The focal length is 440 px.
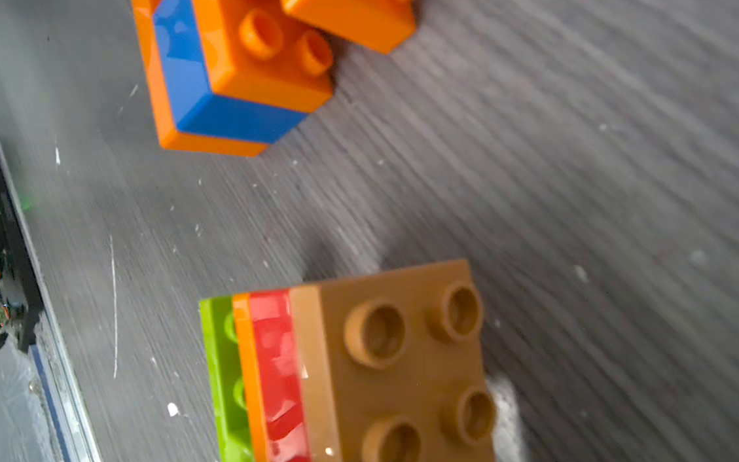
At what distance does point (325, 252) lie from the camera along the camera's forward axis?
12.7 cm

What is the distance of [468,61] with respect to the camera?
9.4cm

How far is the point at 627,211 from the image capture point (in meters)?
0.075

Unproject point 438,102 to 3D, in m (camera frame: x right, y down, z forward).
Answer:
(0.015, -0.026, 0.099)

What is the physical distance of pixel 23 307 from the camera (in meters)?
0.355

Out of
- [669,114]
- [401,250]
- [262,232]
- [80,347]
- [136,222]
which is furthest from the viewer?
[80,347]

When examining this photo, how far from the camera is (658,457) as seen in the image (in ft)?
0.239

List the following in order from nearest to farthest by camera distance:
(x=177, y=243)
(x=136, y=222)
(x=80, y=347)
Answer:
1. (x=177, y=243)
2. (x=136, y=222)
3. (x=80, y=347)

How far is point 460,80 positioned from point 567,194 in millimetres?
32

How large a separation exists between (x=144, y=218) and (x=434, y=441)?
190 millimetres

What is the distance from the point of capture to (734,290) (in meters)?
0.066

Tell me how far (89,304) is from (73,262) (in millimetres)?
35

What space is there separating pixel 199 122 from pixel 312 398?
0.267ft

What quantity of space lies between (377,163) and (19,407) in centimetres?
51.4

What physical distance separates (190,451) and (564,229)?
0.621 feet

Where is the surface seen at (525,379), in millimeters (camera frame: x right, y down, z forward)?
(32, 28, 88)

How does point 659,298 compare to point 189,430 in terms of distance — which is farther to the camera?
point 189,430

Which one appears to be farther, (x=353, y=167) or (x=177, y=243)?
(x=177, y=243)

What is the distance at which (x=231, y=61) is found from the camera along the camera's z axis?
101 millimetres

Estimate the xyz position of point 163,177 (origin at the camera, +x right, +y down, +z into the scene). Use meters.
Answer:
(-0.091, -0.021, 0.196)

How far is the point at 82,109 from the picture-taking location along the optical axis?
0.863ft

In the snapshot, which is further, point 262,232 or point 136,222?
point 136,222

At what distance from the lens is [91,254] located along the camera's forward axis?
27.2 cm
